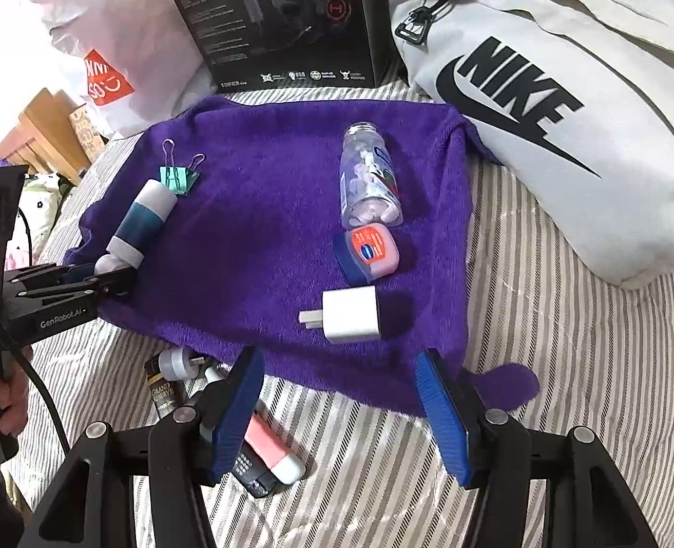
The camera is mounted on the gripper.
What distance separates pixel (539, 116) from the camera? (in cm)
14.0
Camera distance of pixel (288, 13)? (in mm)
223
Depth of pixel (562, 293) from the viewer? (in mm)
166
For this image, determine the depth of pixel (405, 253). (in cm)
19.4
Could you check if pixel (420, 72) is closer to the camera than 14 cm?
No.
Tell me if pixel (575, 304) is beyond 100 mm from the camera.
Yes.
